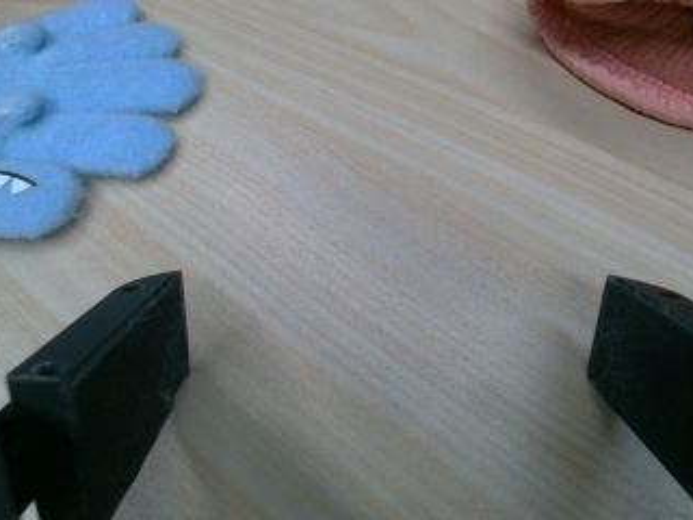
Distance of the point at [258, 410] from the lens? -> 3.8 in.
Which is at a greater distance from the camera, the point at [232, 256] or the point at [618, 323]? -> The point at [232, 256].
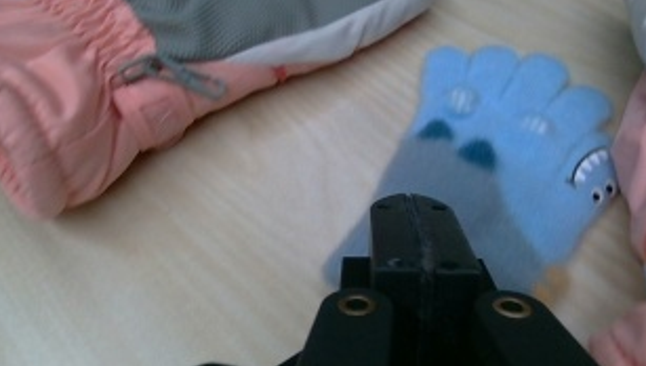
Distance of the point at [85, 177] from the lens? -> 6.1 in.
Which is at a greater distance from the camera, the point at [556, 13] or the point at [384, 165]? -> The point at [556, 13].
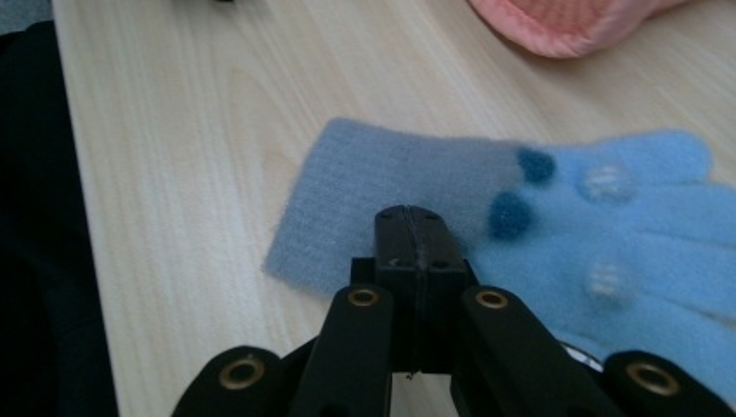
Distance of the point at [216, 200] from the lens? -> 5.2 in.
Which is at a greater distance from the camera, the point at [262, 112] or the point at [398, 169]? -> The point at [262, 112].
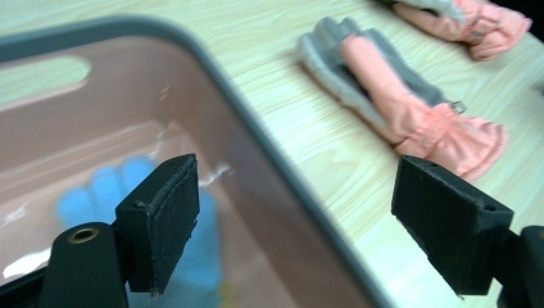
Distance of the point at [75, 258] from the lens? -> 2.1 in.
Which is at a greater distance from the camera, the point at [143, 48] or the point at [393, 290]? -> The point at [393, 290].
